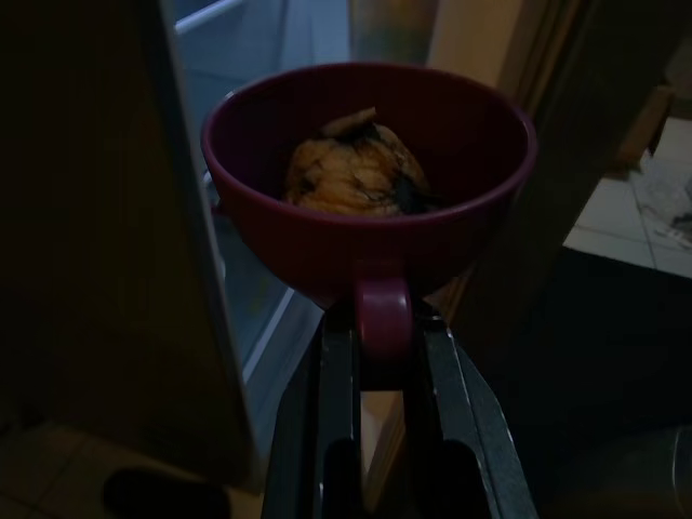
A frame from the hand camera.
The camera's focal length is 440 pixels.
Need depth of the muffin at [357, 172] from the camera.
15.5 centimetres
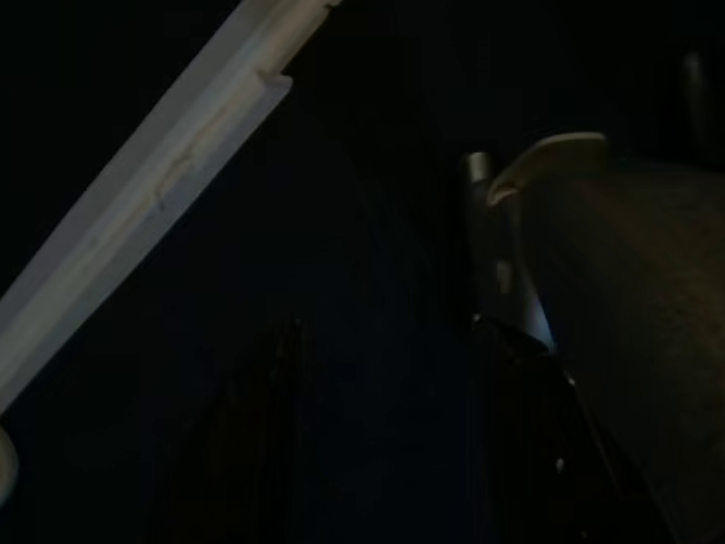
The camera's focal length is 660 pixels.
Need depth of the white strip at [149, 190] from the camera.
60.0 centimetres
